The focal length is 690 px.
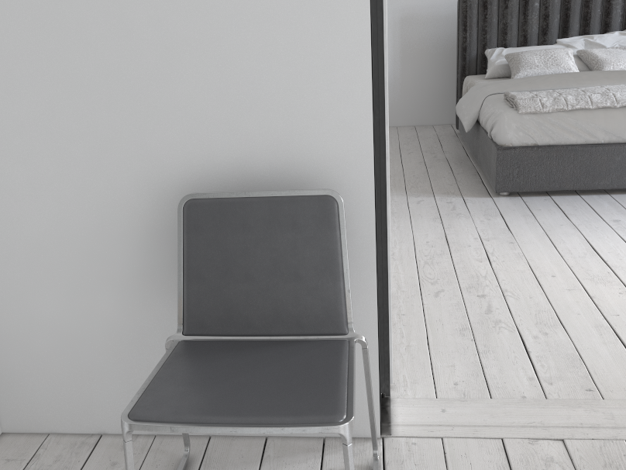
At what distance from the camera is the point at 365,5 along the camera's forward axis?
5.40ft

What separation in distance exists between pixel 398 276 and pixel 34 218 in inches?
69.2

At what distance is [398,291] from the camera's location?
9.95 feet

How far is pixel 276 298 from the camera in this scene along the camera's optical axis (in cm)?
172

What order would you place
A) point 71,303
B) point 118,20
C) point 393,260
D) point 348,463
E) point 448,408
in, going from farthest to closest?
point 393,260
point 448,408
point 71,303
point 118,20
point 348,463

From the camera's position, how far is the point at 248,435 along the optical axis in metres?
2.08

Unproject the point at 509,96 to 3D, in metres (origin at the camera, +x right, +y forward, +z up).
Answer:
(1.22, 4.31, 0.86)

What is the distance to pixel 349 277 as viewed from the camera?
172cm

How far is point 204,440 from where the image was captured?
6.80ft

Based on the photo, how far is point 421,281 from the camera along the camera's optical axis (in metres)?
3.12

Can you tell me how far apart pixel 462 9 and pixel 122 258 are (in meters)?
4.74

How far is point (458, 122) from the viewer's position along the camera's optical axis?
20.3ft

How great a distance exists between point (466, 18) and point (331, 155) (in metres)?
4.57

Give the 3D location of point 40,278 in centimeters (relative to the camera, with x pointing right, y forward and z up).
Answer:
(-79, 197, -12)

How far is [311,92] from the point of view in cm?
173

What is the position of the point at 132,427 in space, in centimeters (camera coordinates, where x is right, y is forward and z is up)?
(-36, 137, -39)

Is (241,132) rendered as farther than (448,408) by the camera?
No

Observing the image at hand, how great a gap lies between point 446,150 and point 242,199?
13.6 feet

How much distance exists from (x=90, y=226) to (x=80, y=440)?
0.70 metres

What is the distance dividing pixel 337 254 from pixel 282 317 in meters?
0.21

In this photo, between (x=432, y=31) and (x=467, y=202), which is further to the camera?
(x=432, y=31)

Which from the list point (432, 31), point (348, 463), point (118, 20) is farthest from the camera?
point (432, 31)

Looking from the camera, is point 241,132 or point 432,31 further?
point 432,31
